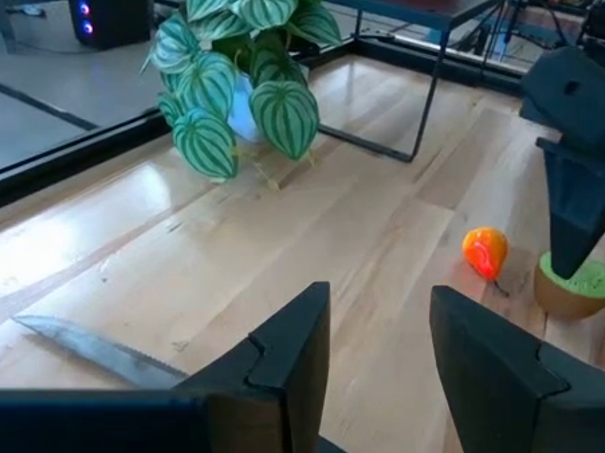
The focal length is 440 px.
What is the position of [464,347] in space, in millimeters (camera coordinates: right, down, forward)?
(31, 23, 80)

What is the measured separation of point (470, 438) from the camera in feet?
0.257

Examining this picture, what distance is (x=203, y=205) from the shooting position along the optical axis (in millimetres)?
346

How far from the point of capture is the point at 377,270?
301 mm

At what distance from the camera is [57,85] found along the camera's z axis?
8.780ft

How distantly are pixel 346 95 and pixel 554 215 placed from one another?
0.384 meters

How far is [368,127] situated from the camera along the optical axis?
49.7cm

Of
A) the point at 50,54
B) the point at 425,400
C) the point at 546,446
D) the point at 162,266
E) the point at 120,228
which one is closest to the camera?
the point at 546,446

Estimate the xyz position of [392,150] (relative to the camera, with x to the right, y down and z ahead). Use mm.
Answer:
(93, -78, 444)

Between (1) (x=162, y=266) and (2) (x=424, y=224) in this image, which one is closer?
(1) (x=162, y=266)

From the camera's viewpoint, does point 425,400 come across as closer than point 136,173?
Yes

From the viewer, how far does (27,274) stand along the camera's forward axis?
274mm

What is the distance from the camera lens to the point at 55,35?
3.392 meters

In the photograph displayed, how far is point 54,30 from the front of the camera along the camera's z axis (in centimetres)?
346.9

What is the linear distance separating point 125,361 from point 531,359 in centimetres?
20.9

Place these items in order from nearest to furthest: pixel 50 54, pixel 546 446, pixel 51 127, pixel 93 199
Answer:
pixel 546 446
pixel 93 199
pixel 51 127
pixel 50 54

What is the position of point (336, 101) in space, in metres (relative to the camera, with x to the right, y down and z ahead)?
(0.044, -0.159, 0.553)

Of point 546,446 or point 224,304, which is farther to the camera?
point 224,304

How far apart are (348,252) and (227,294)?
3.63 inches

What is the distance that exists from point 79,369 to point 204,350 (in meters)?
0.060

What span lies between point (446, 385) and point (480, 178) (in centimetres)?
37.3

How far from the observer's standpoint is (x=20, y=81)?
2.675 m

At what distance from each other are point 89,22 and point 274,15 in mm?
3423
